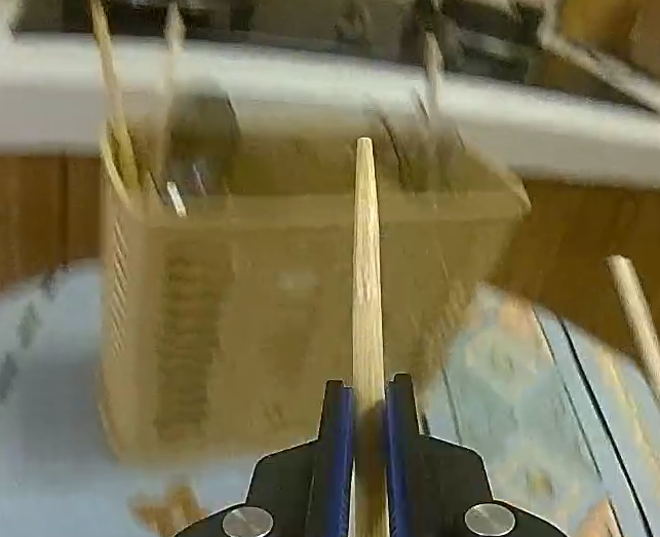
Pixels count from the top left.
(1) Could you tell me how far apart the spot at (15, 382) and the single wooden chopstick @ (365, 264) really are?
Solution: Between the spot at (15, 382) and the single wooden chopstick @ (365, 264), the distance is 242 mm.
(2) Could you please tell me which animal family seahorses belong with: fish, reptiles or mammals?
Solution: Seahorses are a kind of fish.
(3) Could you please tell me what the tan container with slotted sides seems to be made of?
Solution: Plastic
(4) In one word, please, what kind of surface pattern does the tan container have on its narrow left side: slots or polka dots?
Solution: Slots
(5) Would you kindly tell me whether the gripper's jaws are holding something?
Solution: Yes, they are
